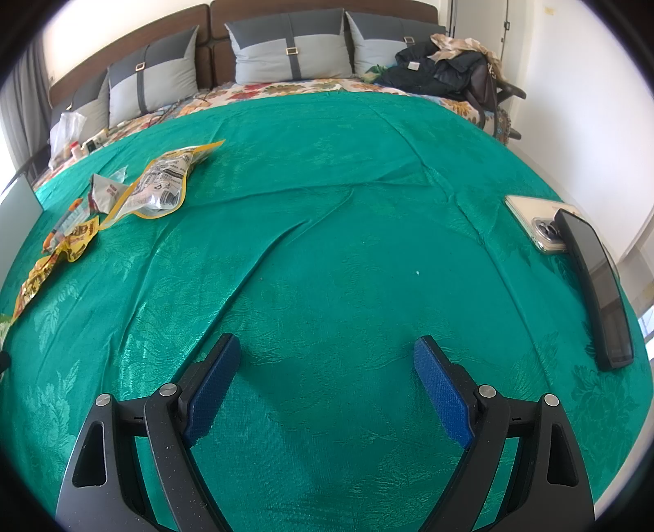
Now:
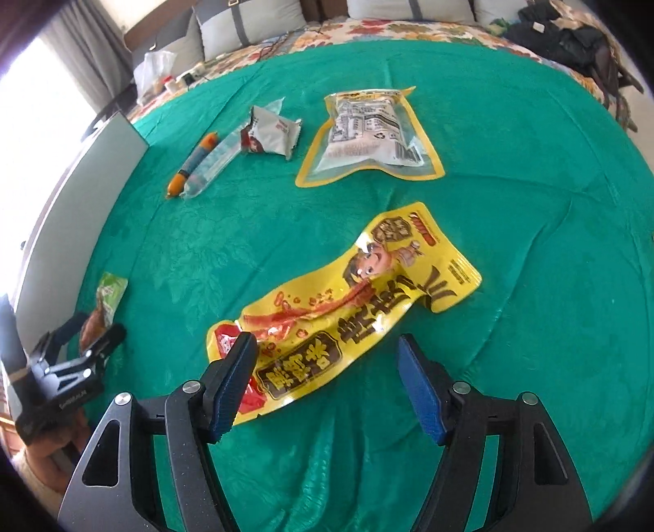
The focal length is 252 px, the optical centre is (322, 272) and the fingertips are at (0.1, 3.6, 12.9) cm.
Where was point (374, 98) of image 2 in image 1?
[178, 156]
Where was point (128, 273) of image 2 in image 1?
[15, 314]
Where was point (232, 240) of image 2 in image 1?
[69, 280]
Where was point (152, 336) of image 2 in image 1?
[23, 358]
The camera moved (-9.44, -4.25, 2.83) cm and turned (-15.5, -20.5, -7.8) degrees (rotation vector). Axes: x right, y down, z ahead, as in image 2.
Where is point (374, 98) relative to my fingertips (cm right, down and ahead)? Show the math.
Match in image 1: (178, 156)
Lens distortion: too large to triangulate
Depth by eye ≈ 16.5 cm
Right of the camera ≈ 4.2 cm
Down from the camera ≈ -13.9 cm
Offset = (right, down, depth) - fingertips = (4.2, -13.9, 16.5) - (0.1, 3.6, 12.9) = (4.1, -17.5, 3.6) cm
Between the fingers? no
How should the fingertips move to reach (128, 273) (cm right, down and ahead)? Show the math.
Match in image 1: (15, 314)
Lens distortion: too large to triangulate
Depth by eye ≈ 19.3 cm
Right of the camera ≈ -19.0 cm
Down from the camera ≈ 0.2 cm
Offset = (right, down, depth) - fingertips = (-19.0, 0.2, 19.3) - (0.1, 3.6, 12.9) = (-19.1, -3.4, 6.4) cm
Between the fingers? no
